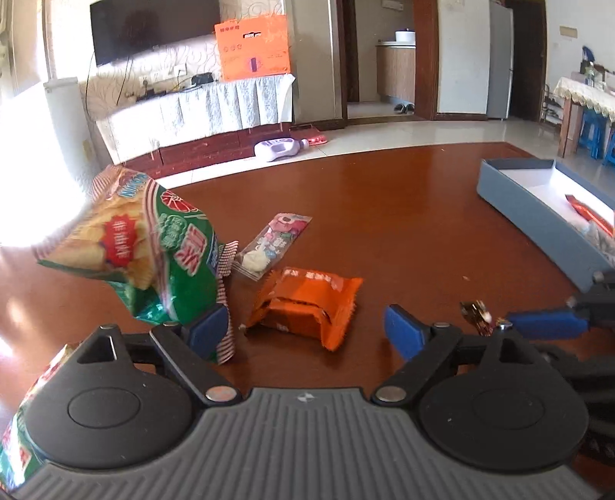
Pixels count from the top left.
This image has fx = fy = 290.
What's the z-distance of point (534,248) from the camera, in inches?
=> 8.0 inches
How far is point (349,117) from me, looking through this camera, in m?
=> 2.415 metres
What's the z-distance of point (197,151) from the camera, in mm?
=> 1610 millimetres
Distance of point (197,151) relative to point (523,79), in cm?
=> 410.2 centimetres
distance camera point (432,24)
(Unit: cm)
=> 177.2 centimetres
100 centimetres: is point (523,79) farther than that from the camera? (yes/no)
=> yes
